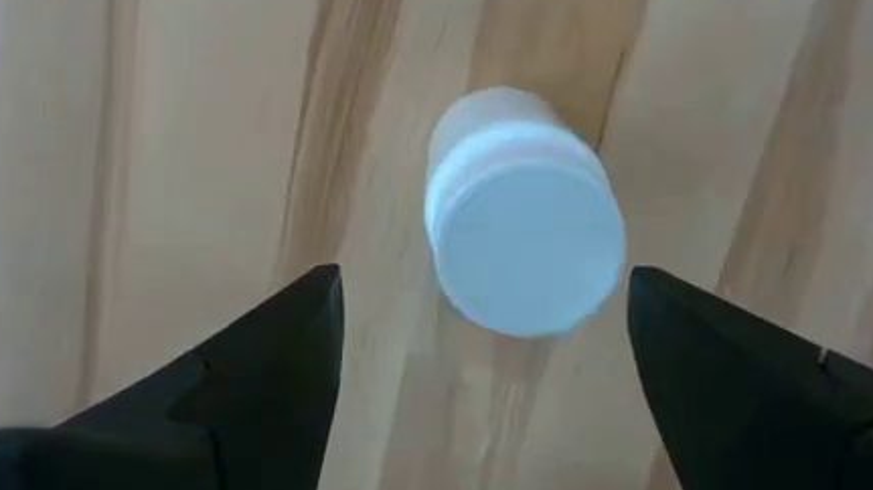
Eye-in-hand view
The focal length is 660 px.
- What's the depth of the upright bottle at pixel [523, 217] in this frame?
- 0.130 meters.
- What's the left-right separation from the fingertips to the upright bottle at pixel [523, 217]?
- 0.008 meters to the right.
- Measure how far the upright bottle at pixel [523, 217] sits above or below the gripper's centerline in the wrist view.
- 0.004 meters up.
